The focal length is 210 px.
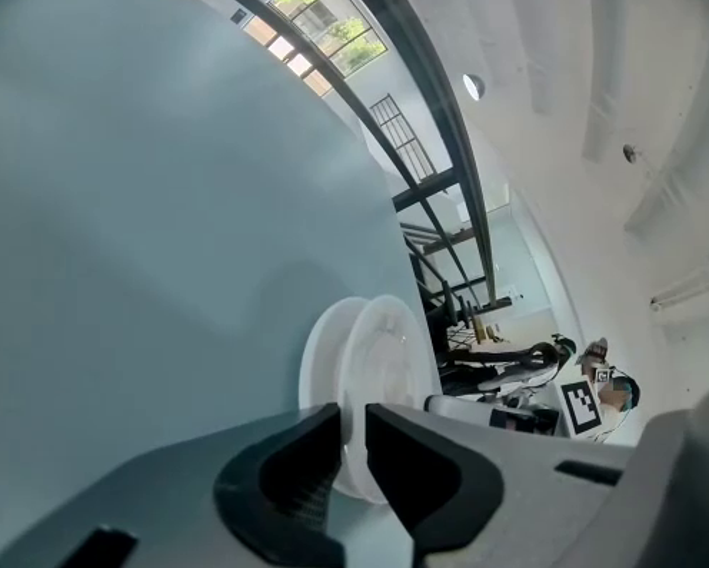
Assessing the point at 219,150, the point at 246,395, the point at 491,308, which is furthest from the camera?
the point at 491,308

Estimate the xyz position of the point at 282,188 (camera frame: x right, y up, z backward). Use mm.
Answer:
(-63, 85, -180)

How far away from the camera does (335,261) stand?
0.211 metres

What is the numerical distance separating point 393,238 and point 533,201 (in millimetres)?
4251

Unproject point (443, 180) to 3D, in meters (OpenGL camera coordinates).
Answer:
(0.344, 0.403, -0.772)

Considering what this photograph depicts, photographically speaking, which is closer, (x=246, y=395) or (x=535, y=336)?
(x=246, y=395)

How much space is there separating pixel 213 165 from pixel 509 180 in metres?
4.751

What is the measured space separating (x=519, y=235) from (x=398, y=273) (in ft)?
19.533

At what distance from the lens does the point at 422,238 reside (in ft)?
11.813

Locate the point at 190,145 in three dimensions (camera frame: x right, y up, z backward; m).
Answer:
(-0.109, 0.095, -0.112)

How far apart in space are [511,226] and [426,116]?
3.523 m

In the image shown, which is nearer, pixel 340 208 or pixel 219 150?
pixel 219 150

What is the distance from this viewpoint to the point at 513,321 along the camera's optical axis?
437.8cm

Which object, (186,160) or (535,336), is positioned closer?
(186,160)

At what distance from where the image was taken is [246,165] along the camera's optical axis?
0.496 feet

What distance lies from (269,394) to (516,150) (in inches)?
206.26

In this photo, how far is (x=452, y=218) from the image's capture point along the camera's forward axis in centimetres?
328.4

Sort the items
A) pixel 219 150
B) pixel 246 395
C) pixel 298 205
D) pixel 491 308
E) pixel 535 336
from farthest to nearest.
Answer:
pixel 535 336, pixel 491 308, pixel 298 205, pixel 219 150, pixel 246 395

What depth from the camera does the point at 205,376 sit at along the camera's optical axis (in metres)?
0.084

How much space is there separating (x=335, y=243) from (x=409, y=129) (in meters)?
6.309

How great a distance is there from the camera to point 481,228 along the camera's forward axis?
1.058 meters

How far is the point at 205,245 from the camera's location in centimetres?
10.7

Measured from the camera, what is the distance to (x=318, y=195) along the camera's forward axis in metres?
0.225
